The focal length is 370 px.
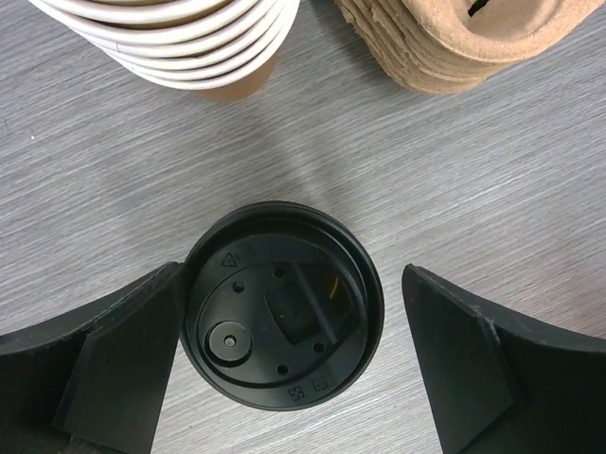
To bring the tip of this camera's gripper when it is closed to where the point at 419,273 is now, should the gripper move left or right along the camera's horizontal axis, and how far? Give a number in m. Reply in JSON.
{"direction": "right", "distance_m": 0.045}

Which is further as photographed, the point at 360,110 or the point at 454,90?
the point at 360,110

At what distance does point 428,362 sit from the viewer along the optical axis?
0.123 m

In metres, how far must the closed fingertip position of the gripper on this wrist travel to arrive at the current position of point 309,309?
0.015

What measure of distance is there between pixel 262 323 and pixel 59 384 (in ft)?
0.285

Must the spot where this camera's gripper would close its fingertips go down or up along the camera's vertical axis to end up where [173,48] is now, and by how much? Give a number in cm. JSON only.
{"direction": "up", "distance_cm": 7.0}

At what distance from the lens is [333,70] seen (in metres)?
0.236

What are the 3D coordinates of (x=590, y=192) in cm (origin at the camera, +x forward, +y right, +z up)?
(25.1, 19.6, 2.5)

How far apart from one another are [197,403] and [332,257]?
0.178m

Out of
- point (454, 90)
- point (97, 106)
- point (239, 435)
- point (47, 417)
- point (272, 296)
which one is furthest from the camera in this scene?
point (239, 435)

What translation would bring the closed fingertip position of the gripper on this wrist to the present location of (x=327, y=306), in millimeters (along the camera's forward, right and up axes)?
(0, 13, -13)

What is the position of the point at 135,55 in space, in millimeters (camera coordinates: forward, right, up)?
(112, -51, 53)

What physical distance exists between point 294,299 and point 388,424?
6.77 inches

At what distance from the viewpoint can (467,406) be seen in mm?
95

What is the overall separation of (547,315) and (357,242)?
0.191 metres

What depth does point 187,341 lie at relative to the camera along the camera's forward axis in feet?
0.505

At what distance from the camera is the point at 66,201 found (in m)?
0.239

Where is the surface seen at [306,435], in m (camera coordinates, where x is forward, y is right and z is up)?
(0.262, 0.002, -0.147)

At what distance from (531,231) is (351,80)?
0.159 m

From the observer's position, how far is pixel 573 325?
0.261m

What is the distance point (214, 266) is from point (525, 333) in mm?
107

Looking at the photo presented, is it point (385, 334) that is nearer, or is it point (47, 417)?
point (47, 417)

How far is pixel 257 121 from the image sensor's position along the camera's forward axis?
0.238m

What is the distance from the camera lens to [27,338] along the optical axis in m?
0.077

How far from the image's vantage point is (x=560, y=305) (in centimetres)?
25.9

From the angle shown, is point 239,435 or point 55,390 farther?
point 239,435

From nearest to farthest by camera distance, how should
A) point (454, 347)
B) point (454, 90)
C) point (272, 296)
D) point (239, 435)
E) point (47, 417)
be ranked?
point (47, 417)
point (454, 347)
point (272, 296)
point (454, 90)
point (239, 435)
